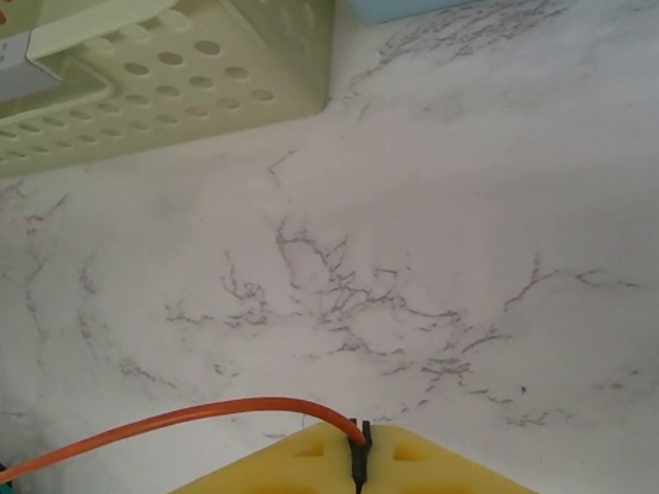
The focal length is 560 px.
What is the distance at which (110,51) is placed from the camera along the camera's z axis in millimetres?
170

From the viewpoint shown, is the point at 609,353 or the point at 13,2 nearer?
the point at 609,353

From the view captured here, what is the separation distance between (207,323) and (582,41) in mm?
163

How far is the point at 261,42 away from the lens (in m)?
0.170

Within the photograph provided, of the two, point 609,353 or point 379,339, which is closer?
point 609,353

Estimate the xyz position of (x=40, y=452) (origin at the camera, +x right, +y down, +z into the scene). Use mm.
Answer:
(-117, 83, 230)

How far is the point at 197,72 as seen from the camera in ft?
0.602

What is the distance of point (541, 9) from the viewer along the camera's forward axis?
0.185m

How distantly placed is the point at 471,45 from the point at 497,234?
7.2cm

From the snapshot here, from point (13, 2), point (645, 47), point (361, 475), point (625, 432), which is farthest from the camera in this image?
point (13, 2)

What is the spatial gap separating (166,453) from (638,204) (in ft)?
0.578

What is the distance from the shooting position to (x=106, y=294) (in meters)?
0.239

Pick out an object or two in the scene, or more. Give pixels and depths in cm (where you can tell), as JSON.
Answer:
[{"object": "green basket", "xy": [159, 83], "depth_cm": 19.1}, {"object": "orange strand", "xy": [186, 418]}]

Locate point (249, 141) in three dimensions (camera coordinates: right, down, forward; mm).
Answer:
(-32, -43, 228)

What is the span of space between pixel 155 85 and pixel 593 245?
150 mm

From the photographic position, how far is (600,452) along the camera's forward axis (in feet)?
0.460

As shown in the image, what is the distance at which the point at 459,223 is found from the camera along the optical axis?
0.579 ft

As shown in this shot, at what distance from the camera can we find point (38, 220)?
276 millimetres
